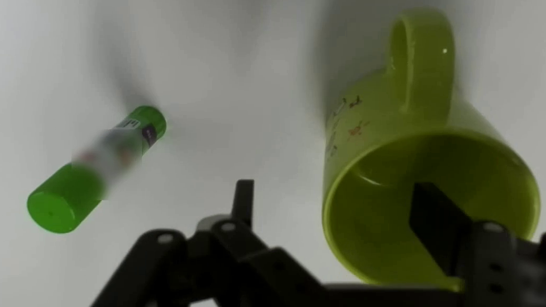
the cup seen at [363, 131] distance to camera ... 172 mm
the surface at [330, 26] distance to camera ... 224 mm
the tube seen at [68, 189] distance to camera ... 188 mm
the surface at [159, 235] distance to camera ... 112 mm
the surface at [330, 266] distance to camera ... 306 mm
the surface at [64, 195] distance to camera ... 184 mm
